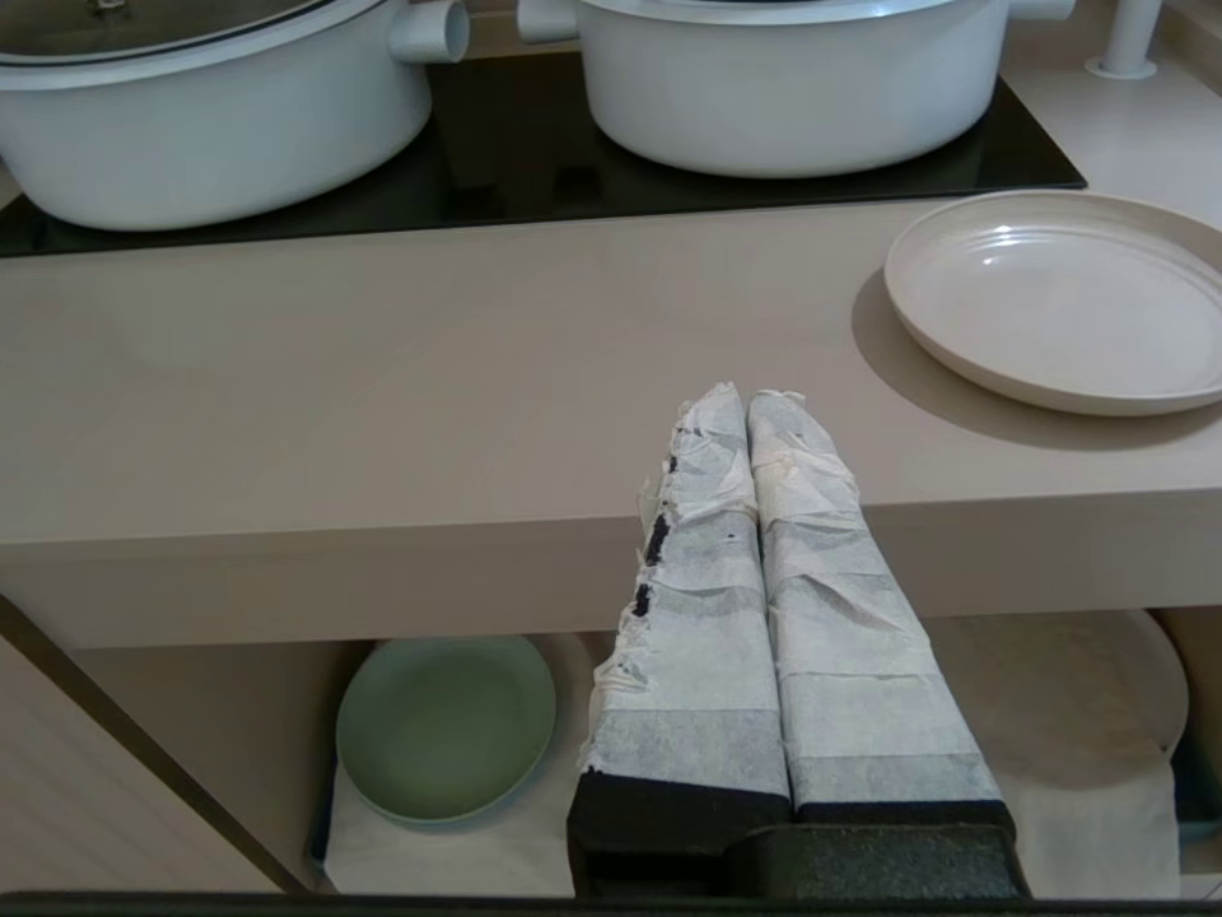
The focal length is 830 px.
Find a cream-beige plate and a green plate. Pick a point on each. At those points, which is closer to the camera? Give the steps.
Cream-beige plate: at (1085, 301), depth ≈ 46.0 cm
Green plate: at (446, 721), depth ≈ 77.5 cm
Compare the depths: 46.0 < 77.5
Closer: cream-beige plate
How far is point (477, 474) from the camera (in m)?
0.393
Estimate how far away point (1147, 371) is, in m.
0.415
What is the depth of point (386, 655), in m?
0.793
